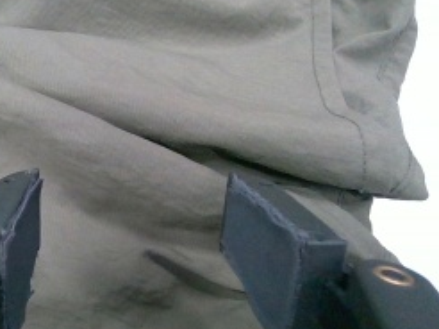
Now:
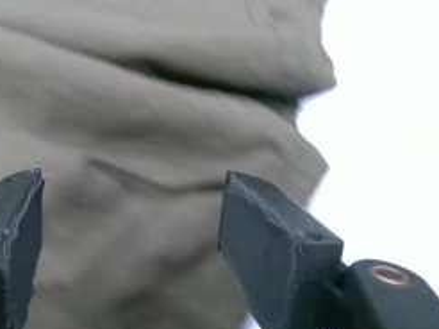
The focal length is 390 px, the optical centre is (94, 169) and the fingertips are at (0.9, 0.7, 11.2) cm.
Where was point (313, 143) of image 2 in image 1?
[388, 249]
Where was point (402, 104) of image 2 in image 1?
out of view
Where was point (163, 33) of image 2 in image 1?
[228, 115]
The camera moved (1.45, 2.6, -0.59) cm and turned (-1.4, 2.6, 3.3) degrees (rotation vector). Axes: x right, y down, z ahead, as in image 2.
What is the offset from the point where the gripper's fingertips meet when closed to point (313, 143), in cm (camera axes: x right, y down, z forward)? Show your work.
Match in image 1: (388, 249)
Lens distortion: small
Without the rotation = (388, 249) rotated by (1.4, -2.6, -3.3) degrees = (364, 221)
Shift in y = 221 - 143 = 78 px
Pixels from centre = 221 - 169 = 52 px
Depth = (focal length * move down - pixels from centre * move ahead) / shift = (390 * 2.6 - 52 * (-0.59)) / 78 = (1014 - (-30.68)) / 78 = 1044.68 / 78 = 13.4 cm
Right of the camera = (x - centre x) * depth / focal length = (313 - 94) * 13.4 / 390 = 7.5 cm
Down from the camera = (y - centre y) * depth / focal length = (143 - 169) * 13.4 / 390 = -0.9 cm
From the fingertips = (right, down, depth) - fingertips = (7.5, -0.9, 13.4) - (0.9, 0.7, 11.2) = (6.6, -1.6, 2.2) cm
Would the fingertips close on that exact spot? no
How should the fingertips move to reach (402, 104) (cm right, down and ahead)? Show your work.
Match in image 1: out of view, so can't triangulate
Estimated depth ≈ 15.1 cm
Right of the camera ≈ 12.1 cm
Down from the camera ≈ -2.6 cm
From the fingertips = (right, down, depth) - fingertips = (12.1, -2.6, 15.1) - (0.9, 0.7, 11.2) = (11.2, -3.3, 3.9) cm
Would the fingertips close on that exact spot? no
